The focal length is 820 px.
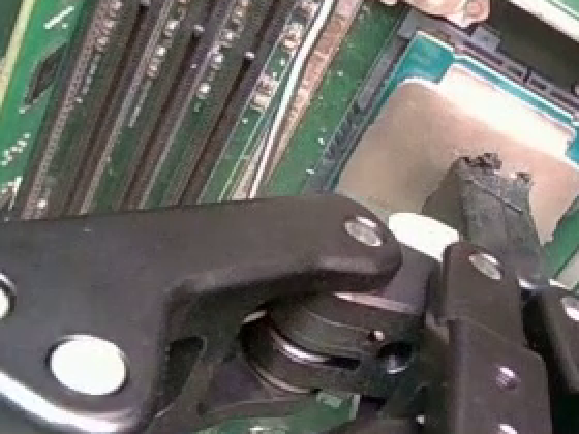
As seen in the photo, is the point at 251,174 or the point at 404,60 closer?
the point at 404,60

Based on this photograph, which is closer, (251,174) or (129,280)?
(129,280)

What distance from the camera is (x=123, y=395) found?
6.9cm

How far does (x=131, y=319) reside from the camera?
0.078 meters

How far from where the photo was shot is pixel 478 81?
0.150 meters

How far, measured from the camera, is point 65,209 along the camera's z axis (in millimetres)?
178

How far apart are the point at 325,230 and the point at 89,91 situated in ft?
0.246

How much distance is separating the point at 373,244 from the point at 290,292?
0.015m

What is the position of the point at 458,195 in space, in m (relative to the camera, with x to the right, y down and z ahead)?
(0.030, -0.004, 0.145)

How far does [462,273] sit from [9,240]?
60 mm

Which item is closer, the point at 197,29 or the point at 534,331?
the point at 534,331

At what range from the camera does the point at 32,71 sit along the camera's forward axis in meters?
0.143

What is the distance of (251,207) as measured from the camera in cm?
10.6

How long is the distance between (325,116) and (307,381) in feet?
0.220

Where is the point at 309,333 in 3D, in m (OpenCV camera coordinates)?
(0.003, 0.015, 0.108)

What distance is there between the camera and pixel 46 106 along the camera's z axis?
0.540 feet

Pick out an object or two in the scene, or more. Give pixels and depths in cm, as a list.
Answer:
- cpu (435,129): 15.4 cm

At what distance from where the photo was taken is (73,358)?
7.0 cm
